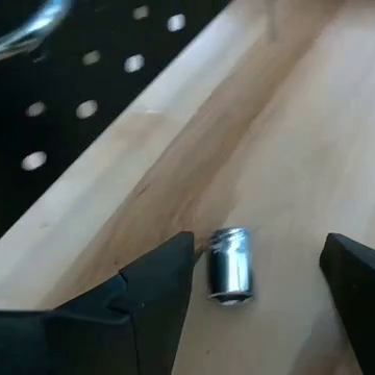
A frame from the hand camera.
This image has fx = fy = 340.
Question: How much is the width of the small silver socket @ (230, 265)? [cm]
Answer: 1.3 centimetres or so.

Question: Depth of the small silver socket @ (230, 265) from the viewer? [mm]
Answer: It's roughly 103 millimetres from the lens.

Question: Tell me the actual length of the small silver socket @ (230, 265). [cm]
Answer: Roughly 2.3 centimetres.

